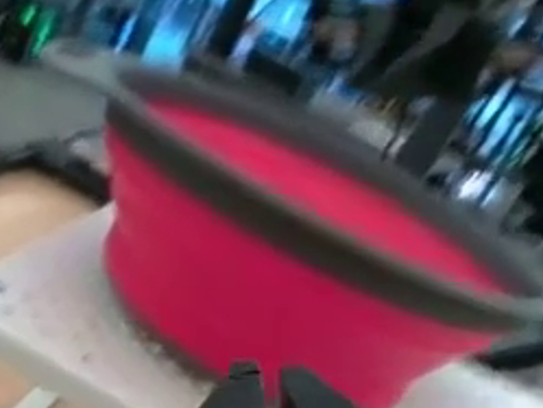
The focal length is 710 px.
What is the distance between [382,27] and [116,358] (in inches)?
12.85

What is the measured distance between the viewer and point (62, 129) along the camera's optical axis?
4.02 meters

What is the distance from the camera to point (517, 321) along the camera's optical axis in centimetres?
22.5

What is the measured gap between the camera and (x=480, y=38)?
463 millimetres

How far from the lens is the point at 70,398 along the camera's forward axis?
0.22 meters

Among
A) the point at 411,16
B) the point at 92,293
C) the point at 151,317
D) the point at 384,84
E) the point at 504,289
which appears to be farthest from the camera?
the point at 411,16

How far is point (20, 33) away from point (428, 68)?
185.70 inches

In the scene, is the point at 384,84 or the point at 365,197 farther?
the point at 384,84

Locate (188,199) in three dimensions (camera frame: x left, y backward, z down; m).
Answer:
(0.026, -0.217, -0.001)

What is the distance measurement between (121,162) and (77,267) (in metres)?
0.07

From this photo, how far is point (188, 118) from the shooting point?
1.131 ft

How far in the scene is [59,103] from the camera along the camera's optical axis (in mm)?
4458

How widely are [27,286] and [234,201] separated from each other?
0.317ft

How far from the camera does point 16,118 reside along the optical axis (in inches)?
149.70

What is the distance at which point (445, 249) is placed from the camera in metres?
0.34

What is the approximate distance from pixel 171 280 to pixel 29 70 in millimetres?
5005

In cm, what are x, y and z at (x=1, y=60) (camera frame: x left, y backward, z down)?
(184.5, -473.1, -97.7)

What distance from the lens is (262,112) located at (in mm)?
374

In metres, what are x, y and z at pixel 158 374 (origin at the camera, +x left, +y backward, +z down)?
(0.040, -0.241, 0.060)

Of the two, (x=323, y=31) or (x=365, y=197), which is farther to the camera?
(x=323, y=31)

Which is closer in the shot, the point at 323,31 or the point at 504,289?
the point at 504,289

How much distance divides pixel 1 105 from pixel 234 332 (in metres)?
3.99

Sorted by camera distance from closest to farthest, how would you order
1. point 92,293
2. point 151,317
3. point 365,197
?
point 151,317, point 92,293, point 365,197
